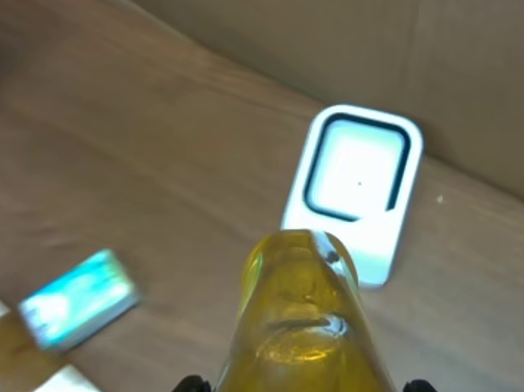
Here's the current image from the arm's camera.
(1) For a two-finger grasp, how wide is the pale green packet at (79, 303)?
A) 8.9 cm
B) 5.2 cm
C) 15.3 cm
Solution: B
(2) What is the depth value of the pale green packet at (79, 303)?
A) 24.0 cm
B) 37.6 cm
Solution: B
